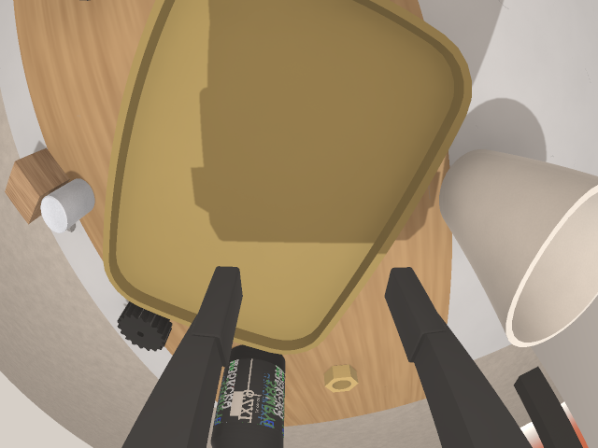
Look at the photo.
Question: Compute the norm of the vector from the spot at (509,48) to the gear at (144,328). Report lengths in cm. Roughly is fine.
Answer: 31 cm.

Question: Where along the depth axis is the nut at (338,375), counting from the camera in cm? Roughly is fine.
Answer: 21 cm.

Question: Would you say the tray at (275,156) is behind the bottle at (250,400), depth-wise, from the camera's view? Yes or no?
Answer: No.

